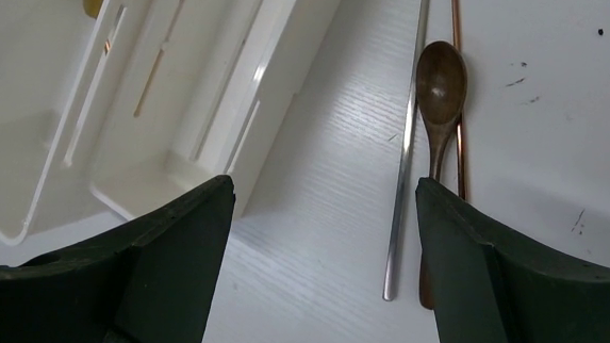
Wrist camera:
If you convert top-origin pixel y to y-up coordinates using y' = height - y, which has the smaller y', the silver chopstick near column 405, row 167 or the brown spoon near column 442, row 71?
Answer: The silver chopstick.
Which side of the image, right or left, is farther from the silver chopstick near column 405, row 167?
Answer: Left.
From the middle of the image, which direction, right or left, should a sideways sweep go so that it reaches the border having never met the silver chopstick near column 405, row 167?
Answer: Left.
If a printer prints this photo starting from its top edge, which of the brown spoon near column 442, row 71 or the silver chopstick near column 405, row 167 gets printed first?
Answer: The brown spoon.
